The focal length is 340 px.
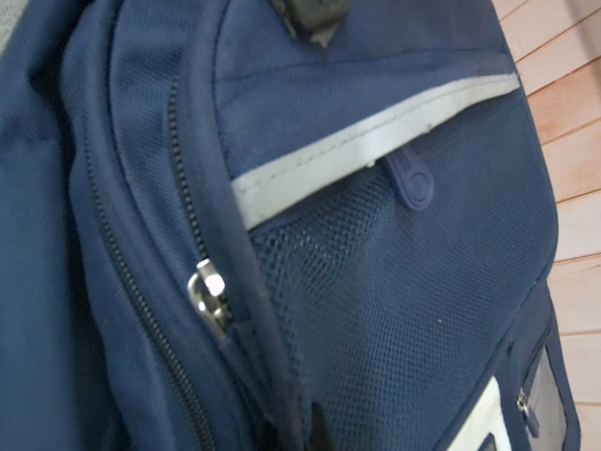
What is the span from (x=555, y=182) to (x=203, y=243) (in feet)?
1.620

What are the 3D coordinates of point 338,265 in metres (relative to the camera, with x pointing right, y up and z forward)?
(0.010, -0.010, 0.092)

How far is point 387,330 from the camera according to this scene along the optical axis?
10.7 centimetres

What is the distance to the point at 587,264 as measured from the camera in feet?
1.317

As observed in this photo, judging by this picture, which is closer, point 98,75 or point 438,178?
point 98,75

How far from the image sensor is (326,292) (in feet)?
0.291

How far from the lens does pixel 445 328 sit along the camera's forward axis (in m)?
0.130

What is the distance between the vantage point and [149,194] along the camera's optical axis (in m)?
0.075

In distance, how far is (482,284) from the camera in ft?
0.499

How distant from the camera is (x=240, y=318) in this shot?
0.246 ft

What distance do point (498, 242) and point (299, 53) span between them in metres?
0.133

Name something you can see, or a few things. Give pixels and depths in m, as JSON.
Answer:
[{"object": "silver zip slider", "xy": [209, 294], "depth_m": 0.074}]

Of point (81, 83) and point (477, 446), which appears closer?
point (81, 83)

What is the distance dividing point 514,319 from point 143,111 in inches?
7.09

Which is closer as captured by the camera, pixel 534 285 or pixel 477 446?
pixel 477 446

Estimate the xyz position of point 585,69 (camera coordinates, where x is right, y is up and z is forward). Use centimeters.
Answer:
(34.1, 17.5, 42.1)

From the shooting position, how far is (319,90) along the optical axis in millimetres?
87
